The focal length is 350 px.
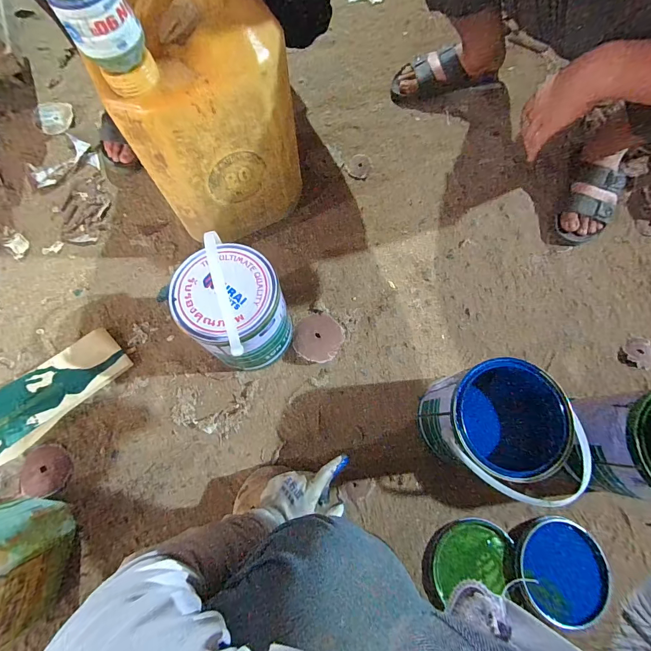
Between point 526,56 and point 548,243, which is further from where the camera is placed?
point 526,56

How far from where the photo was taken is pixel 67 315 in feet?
2.372

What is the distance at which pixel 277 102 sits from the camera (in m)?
0.512

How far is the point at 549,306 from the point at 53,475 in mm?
995

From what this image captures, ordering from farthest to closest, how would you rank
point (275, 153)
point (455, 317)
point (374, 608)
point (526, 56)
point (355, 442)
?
point (526, 56), point (455, 317), point (355, 442), point (275, 153), point (374, 608)

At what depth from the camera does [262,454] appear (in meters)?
0.633

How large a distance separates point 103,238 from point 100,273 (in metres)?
0.087

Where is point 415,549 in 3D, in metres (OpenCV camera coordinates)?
(0.152, 0.379, 0.589)

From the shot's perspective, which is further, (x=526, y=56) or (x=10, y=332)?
(x=526, y=56)

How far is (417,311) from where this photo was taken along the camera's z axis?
715 millimetres

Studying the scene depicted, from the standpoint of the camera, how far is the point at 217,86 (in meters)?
0.449

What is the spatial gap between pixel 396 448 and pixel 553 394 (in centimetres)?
27.6

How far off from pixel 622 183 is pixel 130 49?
36.32 inches

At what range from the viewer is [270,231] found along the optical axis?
0.776m

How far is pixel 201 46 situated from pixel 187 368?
50.7 centimetres

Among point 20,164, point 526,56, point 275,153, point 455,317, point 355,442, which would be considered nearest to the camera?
point 275,153

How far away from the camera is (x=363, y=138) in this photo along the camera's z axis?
0.875 meters

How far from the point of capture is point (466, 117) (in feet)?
2.881

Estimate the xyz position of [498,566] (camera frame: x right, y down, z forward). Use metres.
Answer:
(0.283, 0.396, 0.571)

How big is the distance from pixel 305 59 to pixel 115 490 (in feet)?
3.668

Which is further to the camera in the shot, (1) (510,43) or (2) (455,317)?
(1) (510,43)

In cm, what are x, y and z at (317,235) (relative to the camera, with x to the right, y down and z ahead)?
(-1.9, -20.0, 77.3)

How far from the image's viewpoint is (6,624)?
0.452 metres
